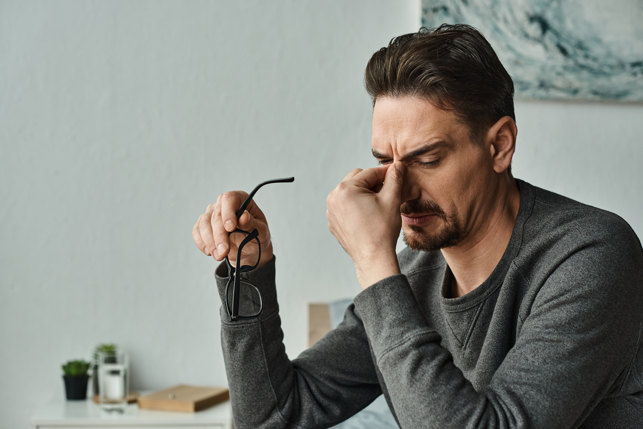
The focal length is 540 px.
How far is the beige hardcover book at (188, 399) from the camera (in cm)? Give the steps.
Opposite edges: (141, 395), (224, 400)
Real size ≈ 29.2 cm
Size in the image = √((224 − 141)² + (400 − 395)²) = 83 px
Depth = focal length × real size ÷ size in the image = 540 × 29.2 ÷ 83 = 190.0 cm
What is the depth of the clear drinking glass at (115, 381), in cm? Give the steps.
Opposite edges: (114, 352), (113, 410)
Real size ≈ 20.5 cm
Size in the image = √((114 − 113)² + (410 − 352)²) = 58 px
Depth = focal length × real size ÷ size in the image = 540 × 20.5 ÷ 58 = 190.9 cm
